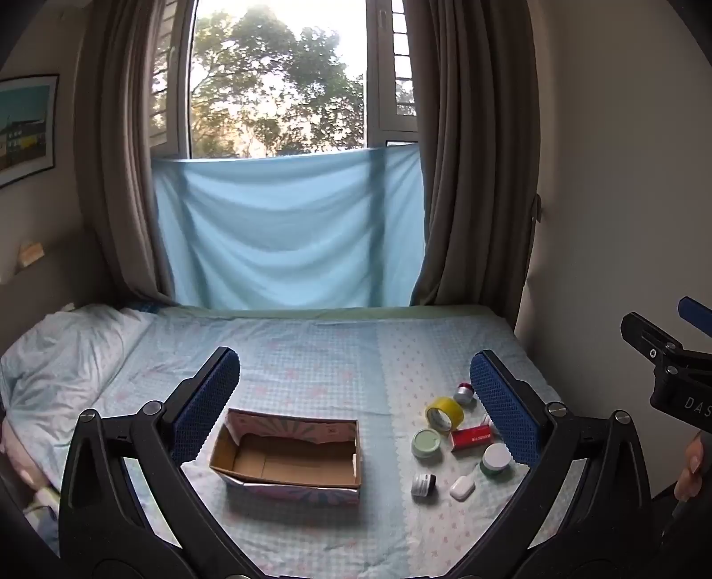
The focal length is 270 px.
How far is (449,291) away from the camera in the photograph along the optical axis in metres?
1.087

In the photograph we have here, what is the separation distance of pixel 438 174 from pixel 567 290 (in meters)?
0.633

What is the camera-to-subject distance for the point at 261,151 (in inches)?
41.80

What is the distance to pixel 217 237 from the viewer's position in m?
1.171

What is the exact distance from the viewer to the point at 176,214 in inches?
43.80

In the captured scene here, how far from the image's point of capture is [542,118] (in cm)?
76.7

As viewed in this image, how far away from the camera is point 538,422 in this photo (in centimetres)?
6.3

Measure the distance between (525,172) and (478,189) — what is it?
0.222 metres

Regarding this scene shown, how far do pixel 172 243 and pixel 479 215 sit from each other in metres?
1.424

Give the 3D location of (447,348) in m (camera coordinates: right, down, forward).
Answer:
(0.307, 0.254, 0.862)

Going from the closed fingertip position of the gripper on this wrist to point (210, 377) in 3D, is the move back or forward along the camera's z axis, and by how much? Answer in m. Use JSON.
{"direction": "back", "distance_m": 0.040}

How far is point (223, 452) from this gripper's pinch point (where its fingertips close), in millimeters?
577

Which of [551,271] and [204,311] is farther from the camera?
[204,311]

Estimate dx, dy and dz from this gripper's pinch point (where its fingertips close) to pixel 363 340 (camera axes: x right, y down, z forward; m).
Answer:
(0.025, 0.196, 0.786)

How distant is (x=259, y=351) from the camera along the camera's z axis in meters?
0.866

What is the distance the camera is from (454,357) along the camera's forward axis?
2.703 feet

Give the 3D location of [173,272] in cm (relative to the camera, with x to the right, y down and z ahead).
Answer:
(-98.9, -0.1, 125.0)

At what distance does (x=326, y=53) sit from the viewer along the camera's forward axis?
890 mm

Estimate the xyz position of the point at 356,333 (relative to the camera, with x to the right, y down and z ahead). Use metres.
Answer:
(0.001, 0.213, 0.952)

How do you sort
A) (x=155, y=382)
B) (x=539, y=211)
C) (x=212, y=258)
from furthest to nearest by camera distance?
(x=212, y=258) > (x=539, y=211) > (x=155, y=382)

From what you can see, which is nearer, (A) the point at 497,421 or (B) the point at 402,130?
(A) the point at 497,421

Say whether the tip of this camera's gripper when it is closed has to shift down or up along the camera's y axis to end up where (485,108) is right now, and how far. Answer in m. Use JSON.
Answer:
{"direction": "up", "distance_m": 0.616}

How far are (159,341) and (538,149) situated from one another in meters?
1.656

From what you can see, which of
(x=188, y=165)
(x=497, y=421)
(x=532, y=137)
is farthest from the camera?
(x=188, y=165)

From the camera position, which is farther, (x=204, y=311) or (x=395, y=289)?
(x=395, y=289)

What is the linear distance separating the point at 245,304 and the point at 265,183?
62.3cm

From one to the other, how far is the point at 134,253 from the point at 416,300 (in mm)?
1273
